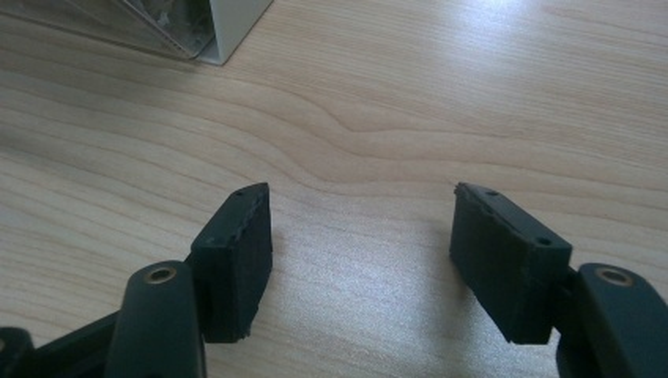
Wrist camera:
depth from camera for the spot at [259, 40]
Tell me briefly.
Roughly 16.3 cm from the viewpoint.

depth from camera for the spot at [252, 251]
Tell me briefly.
Roughly 7.7 cm from the viewpoint.

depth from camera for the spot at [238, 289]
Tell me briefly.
Roughly 6.8 cm from the viewpoint.

